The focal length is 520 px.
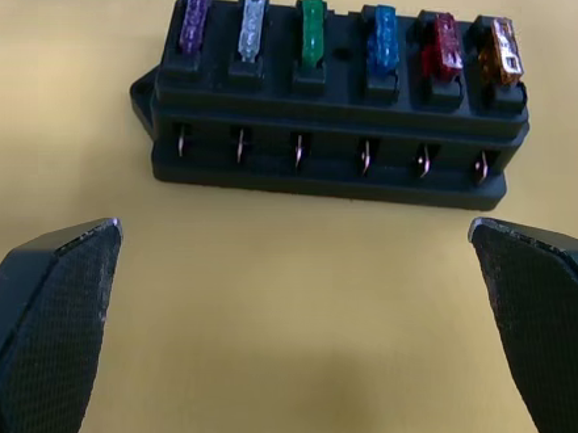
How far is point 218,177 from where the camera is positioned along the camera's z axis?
13.4 cm

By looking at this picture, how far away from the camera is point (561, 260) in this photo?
3.04 inches

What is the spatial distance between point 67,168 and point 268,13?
6.8 cm

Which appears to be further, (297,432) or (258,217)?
(258,217)

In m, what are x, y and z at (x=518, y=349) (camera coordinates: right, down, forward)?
(0.038, 0.022, 0.089)

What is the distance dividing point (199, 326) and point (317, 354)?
0.090ft

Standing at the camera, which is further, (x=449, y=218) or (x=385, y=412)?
(x=449, y=218)

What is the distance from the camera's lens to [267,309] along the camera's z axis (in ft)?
0.401

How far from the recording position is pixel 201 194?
13.8 cm

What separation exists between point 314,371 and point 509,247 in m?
0.049

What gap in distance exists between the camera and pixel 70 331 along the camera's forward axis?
0.073m

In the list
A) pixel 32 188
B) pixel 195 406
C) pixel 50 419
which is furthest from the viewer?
pixel 32 188

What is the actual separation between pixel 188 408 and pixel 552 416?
6.6 cm

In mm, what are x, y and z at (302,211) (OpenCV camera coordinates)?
(3, -1, 138)

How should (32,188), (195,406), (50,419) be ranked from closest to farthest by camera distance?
1. (50,419)
2. (195,406)
3. (32,188)

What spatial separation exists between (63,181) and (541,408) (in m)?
0.119

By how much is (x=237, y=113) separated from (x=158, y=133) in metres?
0.022

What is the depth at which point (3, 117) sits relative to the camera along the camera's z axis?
0.143m

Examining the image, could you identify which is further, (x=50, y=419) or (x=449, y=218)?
(x=449, y=218)

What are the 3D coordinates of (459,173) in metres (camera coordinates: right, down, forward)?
(0.044, -0.011, 0.139)

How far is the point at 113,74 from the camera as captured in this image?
154 millimetres

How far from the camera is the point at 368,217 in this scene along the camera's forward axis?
139 millimetres

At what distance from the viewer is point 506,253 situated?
92 mm
